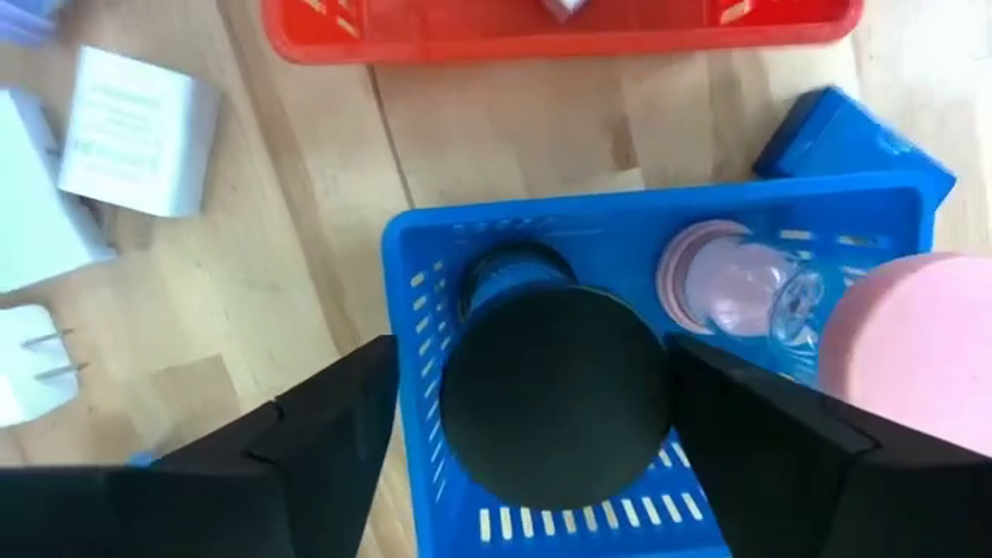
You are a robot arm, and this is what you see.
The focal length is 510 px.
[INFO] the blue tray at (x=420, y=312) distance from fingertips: 5.0 cm
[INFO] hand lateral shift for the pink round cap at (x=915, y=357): 7.4 cm right
